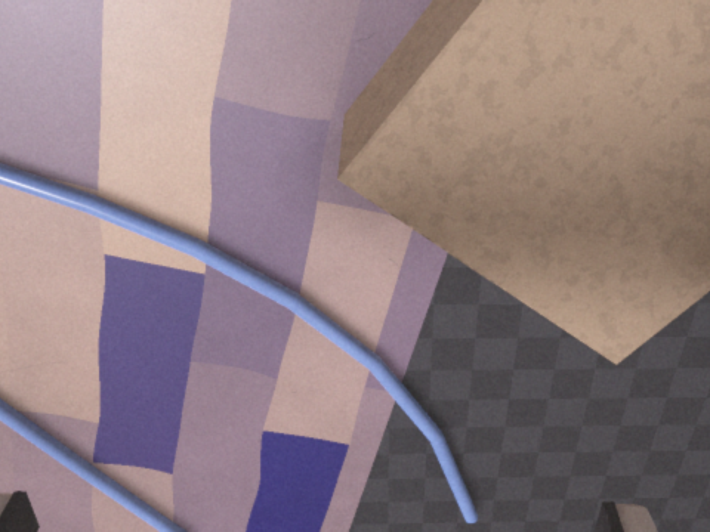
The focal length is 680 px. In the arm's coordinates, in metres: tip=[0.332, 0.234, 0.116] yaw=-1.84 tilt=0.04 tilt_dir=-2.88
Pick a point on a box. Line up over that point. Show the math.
Box: at (614, 144)
Spot straight below the gripper: (343, 214)
Gap right in the picture: about 0.063 m
Gap up in the picture: about 0.042 m
Picture right, in the arm's axes = (cos(yaw), sin(yaw)) = (cos(-1.84), sin(-1.84)) = (-0.266, -0.964)
Picture up, in the arm's axes = (-sin(yaw), cos(yaw)) = (0.964, -0.266)
Move = gap right * picture right + gap up * picture up = 0.063 * (-0.266, -0.964) + 0.042 * (0.964, -0.266) = (0.024, -0.072) m
Goal = tip + move = (0.332, 0.234) + (0.024, -0.072) = (0.356, 0.162) m
Distance to move = sqrt(0.024^2 + (-0.072)^2) = 0.076 m
Lined up before the move (within 0.02 m)? 0.076 >= 0.02, so no
